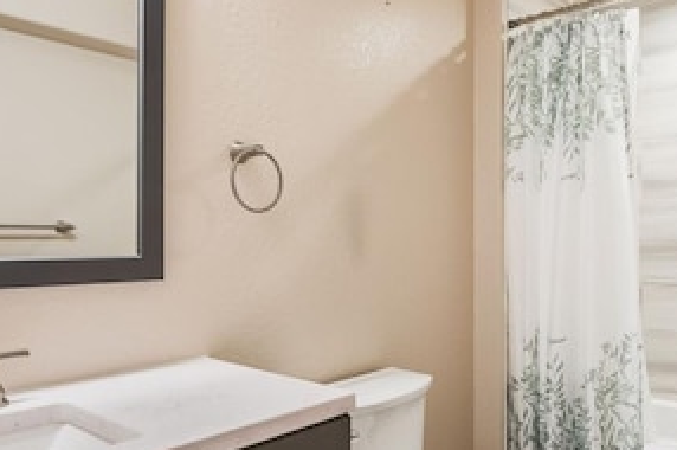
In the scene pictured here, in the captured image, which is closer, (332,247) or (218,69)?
(218,69)

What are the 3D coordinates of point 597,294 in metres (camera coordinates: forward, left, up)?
(2.13, -0.93, -0.25)

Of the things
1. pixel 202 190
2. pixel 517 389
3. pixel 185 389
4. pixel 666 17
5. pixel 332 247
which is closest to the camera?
pixel 185 389

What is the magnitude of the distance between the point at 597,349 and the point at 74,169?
1769mm

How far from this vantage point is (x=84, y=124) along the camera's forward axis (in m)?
1.38

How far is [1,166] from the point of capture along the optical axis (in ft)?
4.17

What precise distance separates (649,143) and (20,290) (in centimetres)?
269

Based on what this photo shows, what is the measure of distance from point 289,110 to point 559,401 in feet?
4.72

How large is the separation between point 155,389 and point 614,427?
5.32ft

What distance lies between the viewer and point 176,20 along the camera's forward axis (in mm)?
1530

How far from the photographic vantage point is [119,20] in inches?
56.2

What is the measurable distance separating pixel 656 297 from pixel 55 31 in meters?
2.65

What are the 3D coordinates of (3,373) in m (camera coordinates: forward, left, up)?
(1.24, 0.65, -0.29)

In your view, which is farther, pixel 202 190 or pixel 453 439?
pixel 453 439

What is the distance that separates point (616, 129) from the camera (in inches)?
82.3

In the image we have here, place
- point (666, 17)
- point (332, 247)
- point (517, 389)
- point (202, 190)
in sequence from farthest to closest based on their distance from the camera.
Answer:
point (666, 17), point (517, 389), point (332, 247), point (202, 190)

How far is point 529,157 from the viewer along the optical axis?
2.30 m

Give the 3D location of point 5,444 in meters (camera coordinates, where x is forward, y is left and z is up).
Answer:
(1.11, 0.58, -0.39)

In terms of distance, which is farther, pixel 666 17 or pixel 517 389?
pixel 666 17

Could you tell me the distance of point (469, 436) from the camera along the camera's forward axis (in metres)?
2.48

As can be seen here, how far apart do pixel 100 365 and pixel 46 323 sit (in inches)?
6.1

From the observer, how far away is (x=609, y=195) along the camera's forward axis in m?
2.10

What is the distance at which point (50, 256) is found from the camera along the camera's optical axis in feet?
4.30
